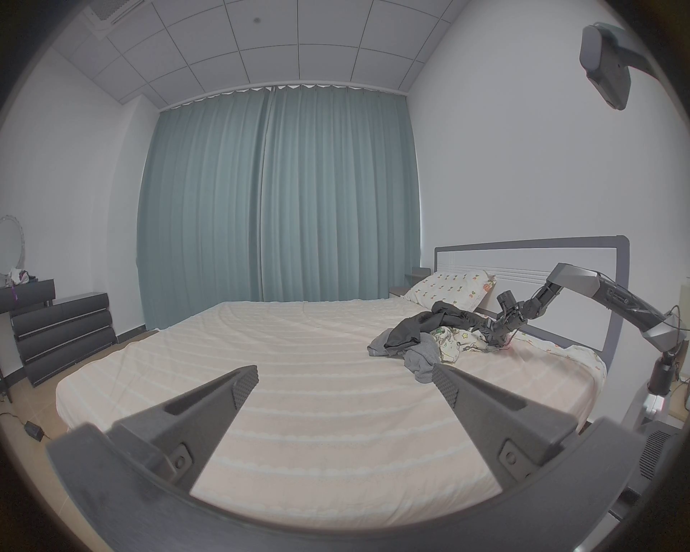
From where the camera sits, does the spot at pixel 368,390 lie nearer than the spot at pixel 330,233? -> yes
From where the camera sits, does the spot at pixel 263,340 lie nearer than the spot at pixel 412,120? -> yes
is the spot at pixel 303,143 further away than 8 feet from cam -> no
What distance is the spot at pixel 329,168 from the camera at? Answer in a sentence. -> That's 5.8 feet.
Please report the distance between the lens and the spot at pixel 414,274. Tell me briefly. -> 6.4 feet.
